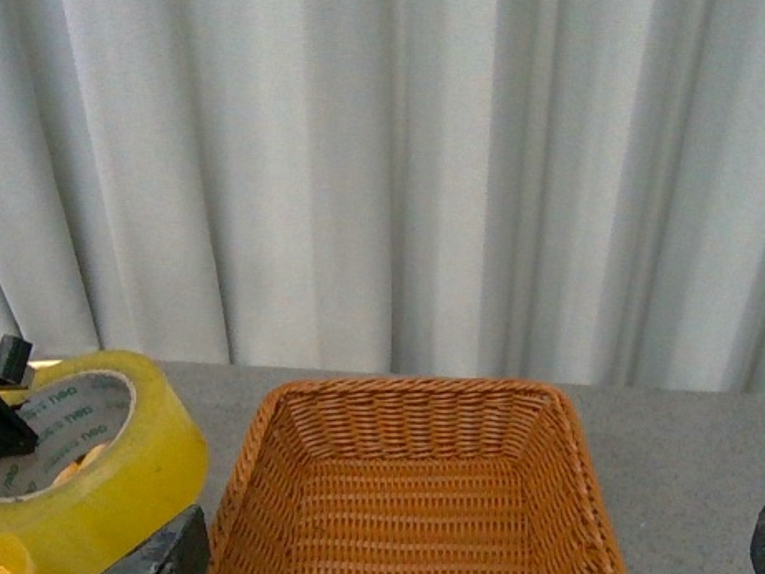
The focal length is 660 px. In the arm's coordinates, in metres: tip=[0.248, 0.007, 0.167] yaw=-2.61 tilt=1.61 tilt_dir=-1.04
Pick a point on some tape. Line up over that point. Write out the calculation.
Tape: at (55, 531)
Spot straight below the gripper: below the picture
Error right in the picture ≈ -0.164 m
Error up in the picture ≈ 0.139 m
Picture right, in the arm's axes = (cos(yaw), sin(yaw)) = (cos(-2.61), sin(-2.61)) = (-0.862, -0.507)
Picture up, in the arm's axes = (-sin(yaw), cos(yaw)) = (0.507, -0.862)
Move = error right * picture right + error up * picture up = -0.164 * (-0.862, -0.507) + 0.139 * (0.507, -0.862) = (0.212, -0.037) m
Goal = tip + move = (0.248, 0.007) + (0.212, -0.037) = (0.460, -0.030) m
Distance to move = sqrt(0.212^2 + (-0.037)^2) = 0.215 m
Already lined up (within 0.02 m)? 0.215 >= 0.02, so no
